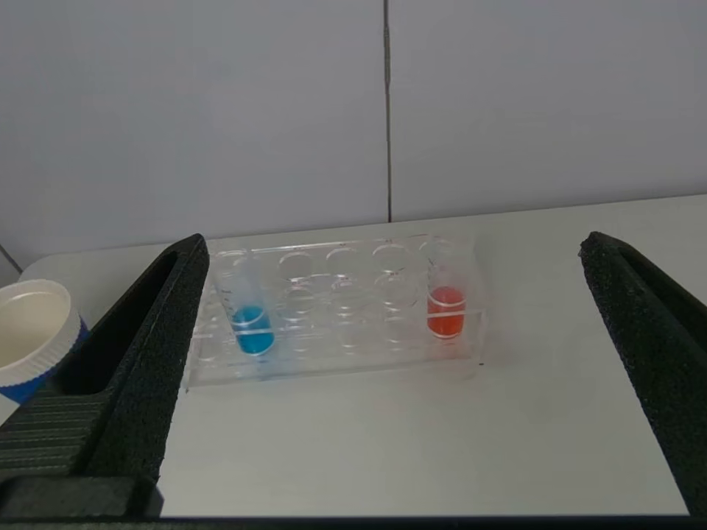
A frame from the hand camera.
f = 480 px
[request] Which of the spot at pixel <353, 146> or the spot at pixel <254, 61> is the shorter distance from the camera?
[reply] The spot at pixel <254, 61>
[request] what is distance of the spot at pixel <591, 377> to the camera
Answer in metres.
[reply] 0.378 m
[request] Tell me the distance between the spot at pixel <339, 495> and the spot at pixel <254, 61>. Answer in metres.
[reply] 0.333 m
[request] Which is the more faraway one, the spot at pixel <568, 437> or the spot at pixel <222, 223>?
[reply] The spot at pixel <222, 223>
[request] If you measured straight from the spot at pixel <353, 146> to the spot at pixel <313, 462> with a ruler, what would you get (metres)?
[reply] 0.274 m
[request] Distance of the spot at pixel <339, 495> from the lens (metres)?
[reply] 0.330 m
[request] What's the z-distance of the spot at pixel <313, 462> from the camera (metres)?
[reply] 0.347 m
